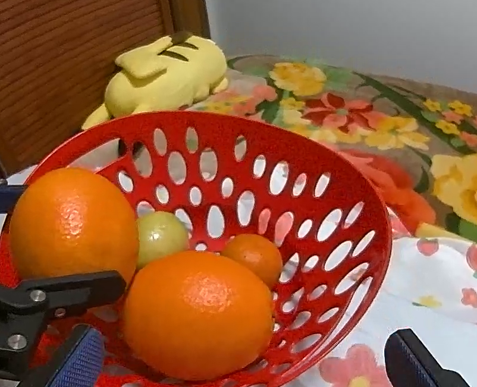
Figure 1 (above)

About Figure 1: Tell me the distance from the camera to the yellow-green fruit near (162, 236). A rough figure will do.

roughly 27 centimeters

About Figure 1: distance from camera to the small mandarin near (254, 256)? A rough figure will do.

roughly 25 centimeters

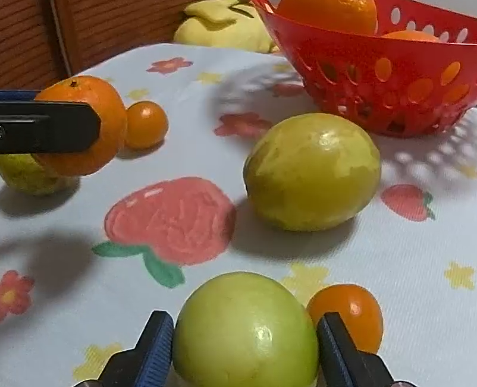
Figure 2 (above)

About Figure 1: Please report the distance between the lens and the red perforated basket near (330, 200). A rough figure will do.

roughly 24 centimeters

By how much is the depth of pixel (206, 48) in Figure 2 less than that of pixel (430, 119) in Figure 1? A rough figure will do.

49 centimeters

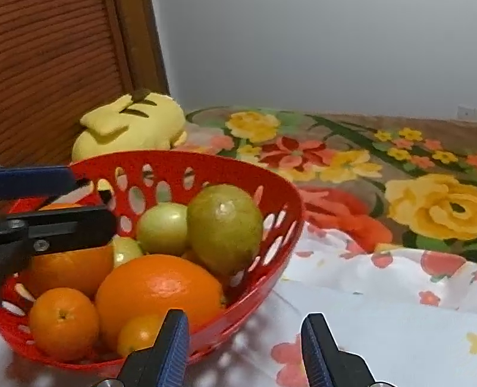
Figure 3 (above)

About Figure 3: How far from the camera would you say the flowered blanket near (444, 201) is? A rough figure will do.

roughly 81 centimeters

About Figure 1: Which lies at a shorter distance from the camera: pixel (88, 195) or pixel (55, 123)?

pixel (88, 195)

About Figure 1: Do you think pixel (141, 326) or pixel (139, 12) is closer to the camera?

pixel (141, 326)

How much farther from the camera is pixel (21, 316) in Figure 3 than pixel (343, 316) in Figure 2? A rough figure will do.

10 centimeters

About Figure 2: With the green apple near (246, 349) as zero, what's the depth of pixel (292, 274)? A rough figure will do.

roughly 8 centimeters

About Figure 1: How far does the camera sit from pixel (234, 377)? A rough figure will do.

roughly 18 centimeters

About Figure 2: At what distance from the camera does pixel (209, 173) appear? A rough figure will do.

roughly 24 centimeters

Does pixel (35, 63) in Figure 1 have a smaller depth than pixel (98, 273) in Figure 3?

no

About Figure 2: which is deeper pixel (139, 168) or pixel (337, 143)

pixel (139, 168)

